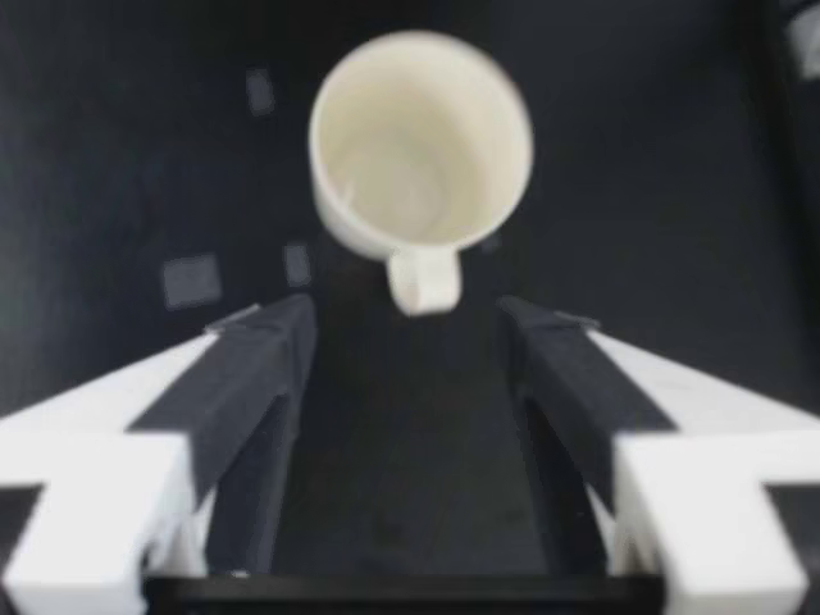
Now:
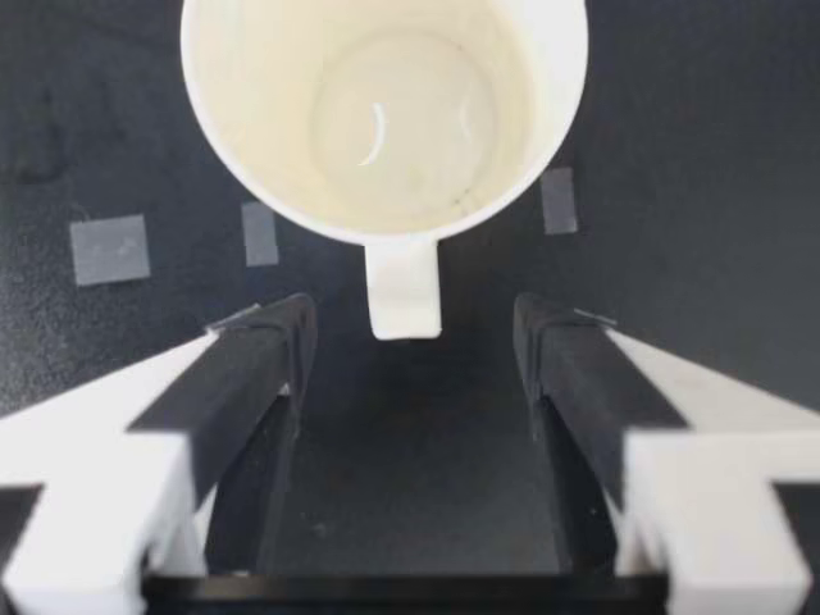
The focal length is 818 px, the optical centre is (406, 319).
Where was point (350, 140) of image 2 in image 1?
[358, 201]
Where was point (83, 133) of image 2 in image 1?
[169, 201]
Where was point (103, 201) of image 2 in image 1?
[185, 247]
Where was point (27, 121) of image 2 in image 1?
[126, 193]
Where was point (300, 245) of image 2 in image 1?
[326, 272]
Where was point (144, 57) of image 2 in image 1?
[210, 148]
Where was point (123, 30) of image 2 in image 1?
[195, 129]
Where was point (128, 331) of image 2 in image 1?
hidden
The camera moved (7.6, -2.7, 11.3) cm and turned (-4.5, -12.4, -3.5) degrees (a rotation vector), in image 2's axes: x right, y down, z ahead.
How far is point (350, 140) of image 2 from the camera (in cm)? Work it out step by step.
Match in image 1: (358, 201)
Lens distortion: small
Without the rotation = (358, 201) rotated by (4.5, 12.4, 3.5) degrees = (546, 135)
Disparity in x = 546 - 350 = 196 px
Pixels from centre = 546 - 406 = 140 px
Depth = (focal length * move right - pixels from centre * move ahead) / disparity = (818 * 7.6 - 140 * 11.3) / 196 = (6216.8 - 1582) / 196 = 4634.8 / 196 = 23.6 cm
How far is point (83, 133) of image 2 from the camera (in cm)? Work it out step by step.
Match in image 1: (169, 201)
Lens distortion: small
Without the rotation = (169, 201) rotated by (4.5, 12.4, 3.5) degrees = (359, 131)
Disparity in x = 359 - 83 = 276 px
Pixels from centre = 359 - 406 = -47 px
Depth = (focal length * move right - pixels from centre * move ahead) / disparity = (818 * 7.6 - (-47) * 11.3) / 276 = (6216.8 - (-531.1)) / 276 = 6747.9 / 276 = 24.4 cm
